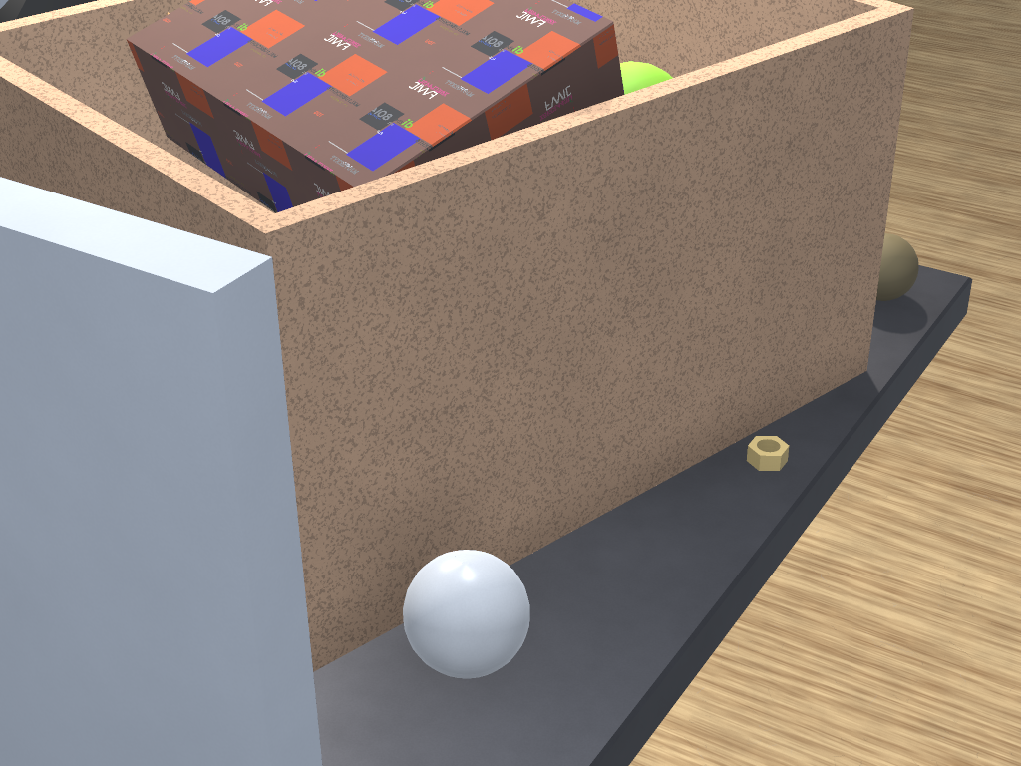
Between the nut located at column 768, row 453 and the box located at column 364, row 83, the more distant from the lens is the nut.
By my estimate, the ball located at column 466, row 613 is 66.3 centimetres from the camera.
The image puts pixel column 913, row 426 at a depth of 206.6 centimetres.
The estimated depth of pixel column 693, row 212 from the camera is 75.2 centimetres.
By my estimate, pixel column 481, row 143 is 68.6 centimetres from the camera.
